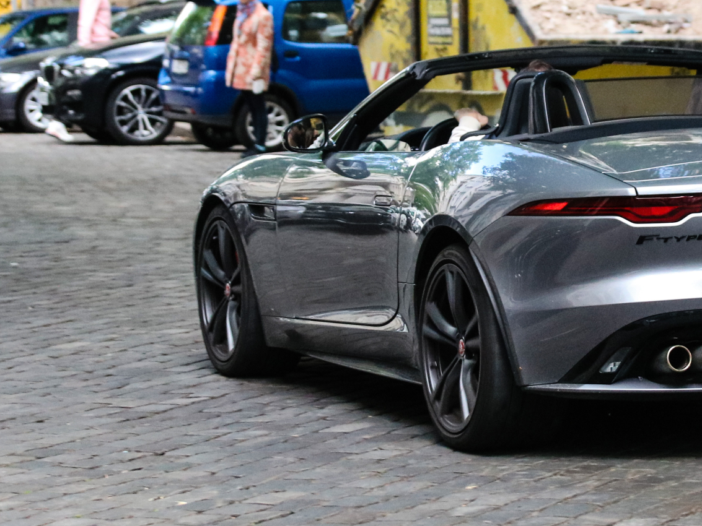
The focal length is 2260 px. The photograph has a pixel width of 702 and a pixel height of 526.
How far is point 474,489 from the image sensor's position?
670 cm

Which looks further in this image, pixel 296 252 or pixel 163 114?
pixel 163 114

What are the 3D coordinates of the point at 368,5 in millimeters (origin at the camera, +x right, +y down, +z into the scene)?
(147, -2216, 19450)

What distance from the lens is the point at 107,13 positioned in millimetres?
28075

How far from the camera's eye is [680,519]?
6121 millimetres

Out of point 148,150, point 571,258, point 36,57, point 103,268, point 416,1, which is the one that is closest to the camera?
point 571,258

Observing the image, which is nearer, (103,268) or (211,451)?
(211,451)

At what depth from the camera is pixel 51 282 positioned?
12792 mm

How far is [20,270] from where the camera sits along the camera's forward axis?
527 inches

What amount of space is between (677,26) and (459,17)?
1741mm

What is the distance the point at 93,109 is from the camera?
84.7ft

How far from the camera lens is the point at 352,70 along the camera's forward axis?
23384 millimetres

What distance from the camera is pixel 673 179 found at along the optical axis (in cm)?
660

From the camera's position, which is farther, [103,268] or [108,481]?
[103,268]

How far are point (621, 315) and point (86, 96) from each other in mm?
19722

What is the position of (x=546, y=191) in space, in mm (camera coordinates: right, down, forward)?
(584, -213, 6744)

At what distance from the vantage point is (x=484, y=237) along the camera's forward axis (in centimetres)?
694

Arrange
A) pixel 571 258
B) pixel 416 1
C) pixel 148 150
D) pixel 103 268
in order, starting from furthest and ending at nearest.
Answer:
pixel 148 150 → pixel 416 1 → pixel 103 268 → pixel 571 258

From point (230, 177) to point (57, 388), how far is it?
3.63 ft

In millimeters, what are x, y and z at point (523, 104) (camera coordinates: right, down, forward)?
(561, -516, 7328)

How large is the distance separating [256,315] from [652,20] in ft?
29.5

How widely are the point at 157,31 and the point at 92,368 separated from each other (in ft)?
59.0

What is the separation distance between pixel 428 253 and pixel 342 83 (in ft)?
52.6
